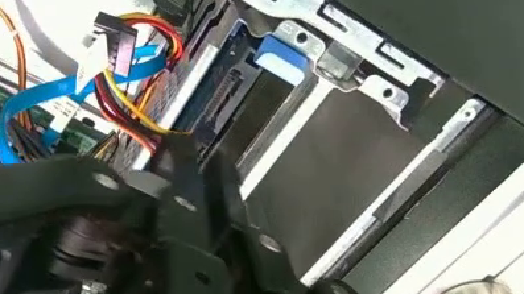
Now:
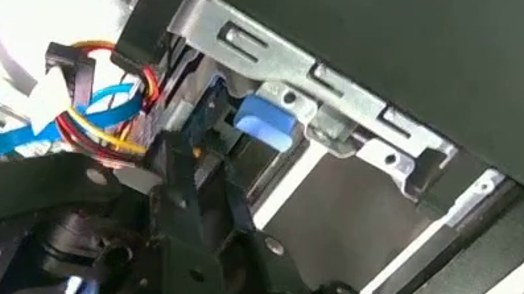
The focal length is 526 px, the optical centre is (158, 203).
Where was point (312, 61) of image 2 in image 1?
[321, 0]
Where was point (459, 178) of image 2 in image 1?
[446, 106]
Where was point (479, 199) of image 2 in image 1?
[464, 126]
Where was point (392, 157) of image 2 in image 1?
[389, 91]
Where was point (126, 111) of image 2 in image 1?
[152, 66]
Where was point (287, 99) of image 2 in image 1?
[299, 39]
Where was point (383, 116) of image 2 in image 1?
[380, 49]
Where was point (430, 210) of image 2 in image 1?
[422, 137]
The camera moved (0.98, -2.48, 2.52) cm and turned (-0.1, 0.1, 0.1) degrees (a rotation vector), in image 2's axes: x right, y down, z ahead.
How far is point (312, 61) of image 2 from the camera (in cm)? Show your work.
Same point in image 1: (321, 0)
Lens distortion: small
Corrected for the turn = (321, 0) rotated by (0.1, -0.1, -0.1) degrees = (320, -1)
Parallax in y = -1 − 61 = -62 px
Pixels from centre = -1 − 203 = -204 px
Depth = (focal length × move down − pixels from centre × move ahead) ÷ parallax = (526 × (-2.48) − (-204) × 2.52) ÷ (-62) = (-1304.48 − (-514.08)) ÷ (-62) = -790.4 ÷ (-62) = 12.7 cm
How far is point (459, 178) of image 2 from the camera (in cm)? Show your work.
Same point in image 1: (446, 106)
Lens distortion: small
Corrected for the turn = (446, 106) rotated by (0.1, -0.1, -0.1) degrees = (445, 105)
Parallax in y = 105 − 178 = -73 px
Pixels from centre = 105 − 203 = -98 px
Depth = (focal length × move down − pixels from centre × move ahead) ÷ parallax = (526 × (-2.48) − (-98) × 2.52) ÷ (-73) = (-1304.48 − (-246.96)) ÷ (-73) = -1057.52 ÷ (-73) = 14.5 cm
